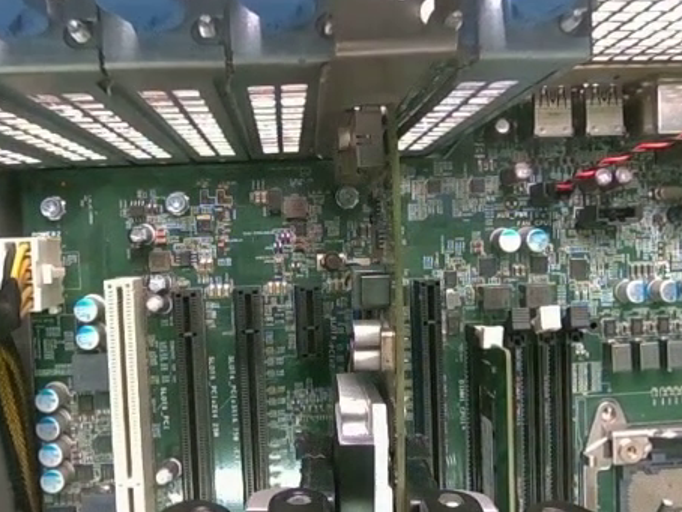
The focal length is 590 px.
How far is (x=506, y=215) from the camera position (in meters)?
0.214

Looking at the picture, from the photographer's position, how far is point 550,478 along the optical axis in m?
0.214

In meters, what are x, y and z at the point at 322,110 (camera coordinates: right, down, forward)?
(-0.004, -0.033, 0.135)

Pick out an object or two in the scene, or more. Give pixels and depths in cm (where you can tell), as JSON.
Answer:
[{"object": "gpu", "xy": [362, 442]}, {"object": "green motherboard", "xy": [573, 284], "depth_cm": 21.6}]

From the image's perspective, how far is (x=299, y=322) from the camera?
0.663 feet

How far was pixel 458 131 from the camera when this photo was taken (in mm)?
169

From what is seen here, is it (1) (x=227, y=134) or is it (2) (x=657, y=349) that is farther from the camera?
(2) (x=657, y=349)

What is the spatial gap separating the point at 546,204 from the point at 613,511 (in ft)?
0.380

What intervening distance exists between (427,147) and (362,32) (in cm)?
9.9

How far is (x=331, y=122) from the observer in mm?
149

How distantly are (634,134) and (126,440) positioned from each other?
0.197 m

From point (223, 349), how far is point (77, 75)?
0.124 m

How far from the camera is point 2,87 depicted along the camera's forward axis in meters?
0.102

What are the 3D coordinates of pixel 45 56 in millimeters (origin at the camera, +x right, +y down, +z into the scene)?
(-47, -32, 94)

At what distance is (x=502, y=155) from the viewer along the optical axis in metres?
0.213

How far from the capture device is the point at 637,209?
0.206 metres

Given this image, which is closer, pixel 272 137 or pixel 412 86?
pixel 412 86

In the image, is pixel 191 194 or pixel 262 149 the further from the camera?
pixel 191 194
